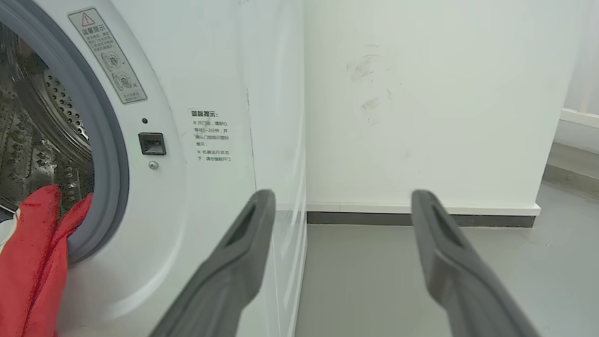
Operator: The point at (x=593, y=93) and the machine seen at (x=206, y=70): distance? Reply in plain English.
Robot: Approximately 156.1 centimetres.
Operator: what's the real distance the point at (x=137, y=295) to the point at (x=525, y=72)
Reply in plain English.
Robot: Best guess: 93.4 centimetres.
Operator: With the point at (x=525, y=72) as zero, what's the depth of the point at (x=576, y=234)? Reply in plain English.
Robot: The point at (x=576, y=234) is farther by 13.5 centimetres.
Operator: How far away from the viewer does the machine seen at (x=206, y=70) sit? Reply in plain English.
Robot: Depth: 29.8 centimetres.
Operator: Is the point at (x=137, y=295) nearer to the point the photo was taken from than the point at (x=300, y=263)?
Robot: Yes
